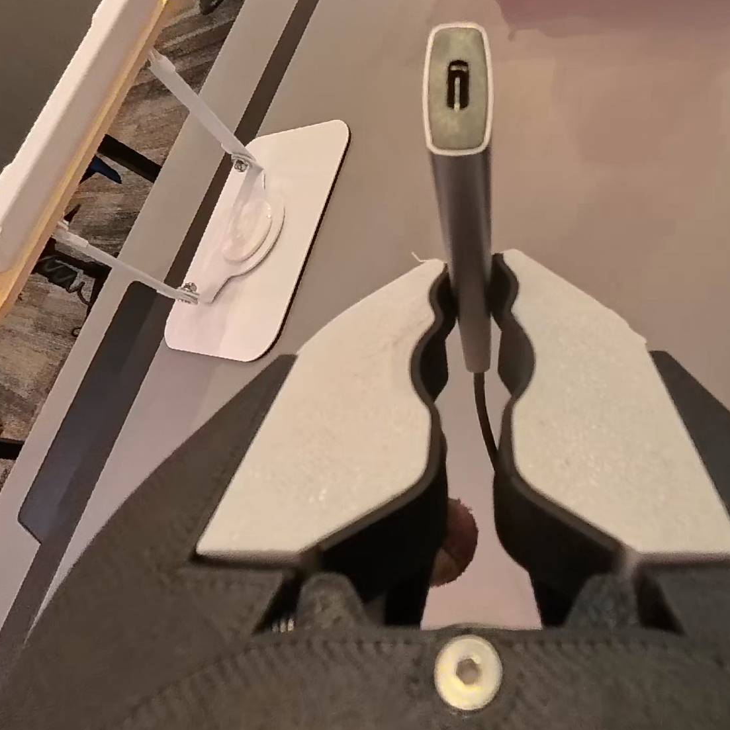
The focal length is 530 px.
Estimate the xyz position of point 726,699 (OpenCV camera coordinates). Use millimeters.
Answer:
(32, 29, 45)

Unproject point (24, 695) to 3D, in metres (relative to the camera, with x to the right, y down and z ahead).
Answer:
(-0.031, 0.030, 0.063)

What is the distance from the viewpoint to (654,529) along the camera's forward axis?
6.2 centimetres

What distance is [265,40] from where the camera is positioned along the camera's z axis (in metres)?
0.64

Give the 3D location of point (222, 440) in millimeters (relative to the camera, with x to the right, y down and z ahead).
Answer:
(-19, 10, 85)

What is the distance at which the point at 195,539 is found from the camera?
0.07 m

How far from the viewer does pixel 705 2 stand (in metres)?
0.26

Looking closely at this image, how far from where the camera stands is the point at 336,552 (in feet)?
0.23

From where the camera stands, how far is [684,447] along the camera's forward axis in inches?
2.74

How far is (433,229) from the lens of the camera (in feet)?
1.18

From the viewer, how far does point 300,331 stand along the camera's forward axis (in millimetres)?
420

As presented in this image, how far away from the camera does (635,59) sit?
28.2cm
